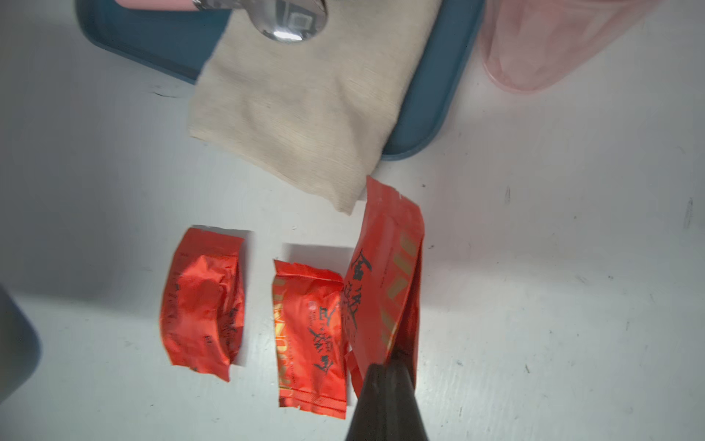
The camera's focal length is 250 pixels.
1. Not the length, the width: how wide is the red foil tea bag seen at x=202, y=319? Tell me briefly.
About 0.06 m across.
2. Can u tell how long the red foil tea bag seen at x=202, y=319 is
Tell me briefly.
close to 0.10 m
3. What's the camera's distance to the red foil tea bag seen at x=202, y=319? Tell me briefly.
I'd estimate 0.18 m.
